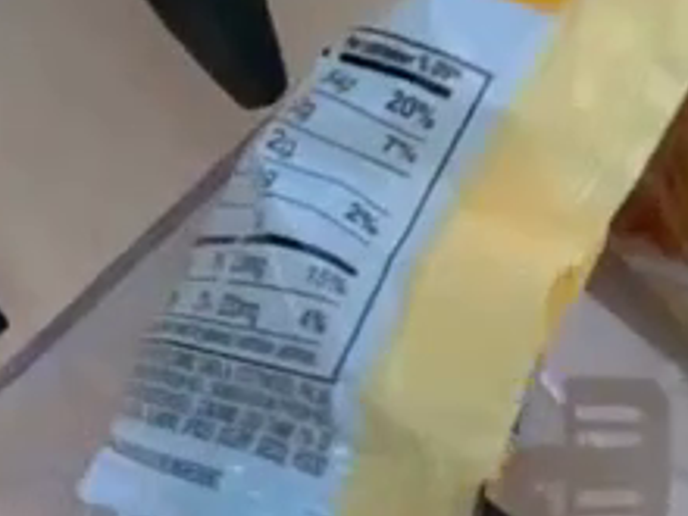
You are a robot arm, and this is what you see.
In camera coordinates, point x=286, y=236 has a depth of 9 centimeters.
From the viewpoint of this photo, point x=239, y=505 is 8 centimeters away.
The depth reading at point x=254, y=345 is 9 centimeters.
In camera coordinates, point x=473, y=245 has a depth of 9 centimeters.
